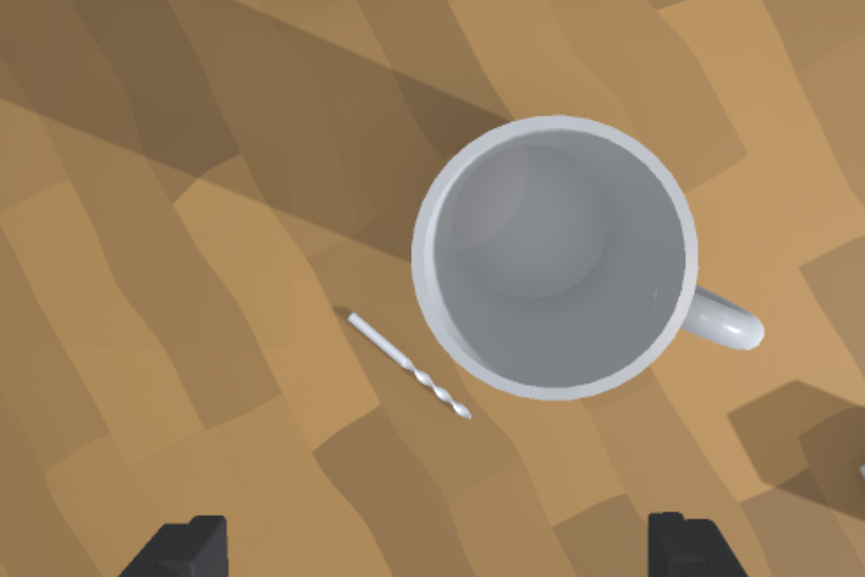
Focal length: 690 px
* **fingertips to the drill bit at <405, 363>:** 147 millimetres
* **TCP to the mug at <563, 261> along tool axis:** 143 millimetres
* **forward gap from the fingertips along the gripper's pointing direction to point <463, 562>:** 146 millimetres
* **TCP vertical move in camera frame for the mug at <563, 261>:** Up
